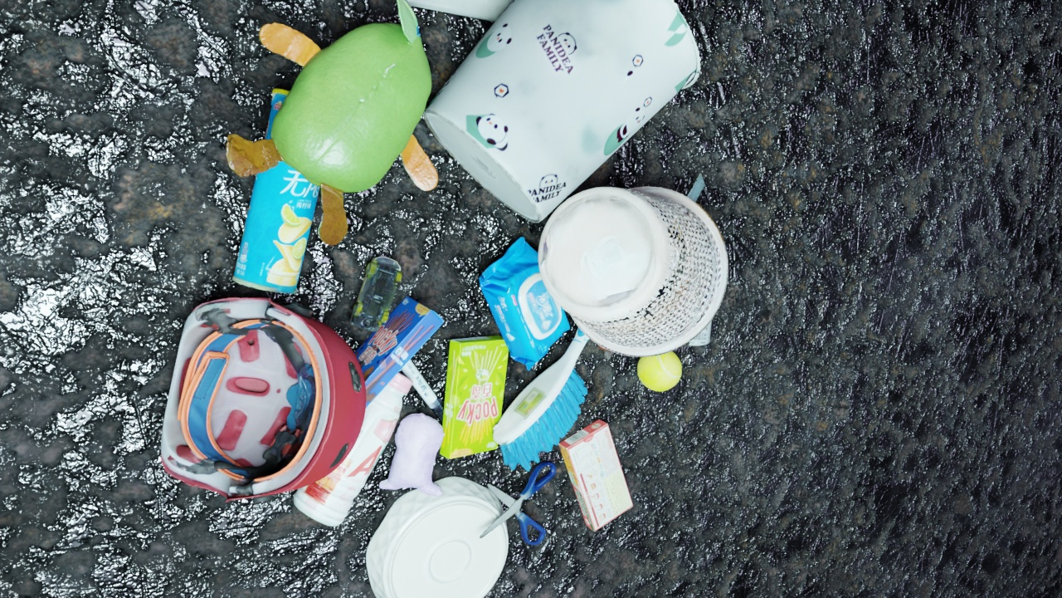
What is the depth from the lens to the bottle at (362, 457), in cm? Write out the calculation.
Edge pixels: (411, 381), (302, 512)
True span across the view ≈ 20.9 cm
Apparent span = √((411 - 302)² + (512 - 381)²) = 170 px
Focal length ≈ 760 px
Depth = focal length × true span / apparent span = 760 × 20.9 / 170 = 93.4 cm
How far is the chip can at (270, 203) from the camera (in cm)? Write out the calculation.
Edge pixels: (285, 90), (244, 286)
True span across the view ≈ 21.8 cm
Apparent span = √((285 - 244)² + (286 - 90)²) = 200 px
Depth = focal length × true span / apparent span = 760 × 21.8 / 200 = 82.8 cm
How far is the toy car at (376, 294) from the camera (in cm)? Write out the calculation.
Edge pixels: (389, 257), (365, 329)
True span across the view ≈ 9.2 cm
Apparent span = √((389 - 365)² + (329 - 257)²) = 76 px
Depth = focal length × true span / apparent span = 760 × 9.2 / 76 = 92.0 cm
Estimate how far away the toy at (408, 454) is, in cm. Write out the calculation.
Edge pixels: (422, 413), (423, 492)
True span across the view ≈ 10.2 cm
Apparent span = √((423 - 422)² + (492 - 413)²) = 79 px
Depth = focal length × true span / apparent span = 760 × 10.2 / 79 = 98.1 cm
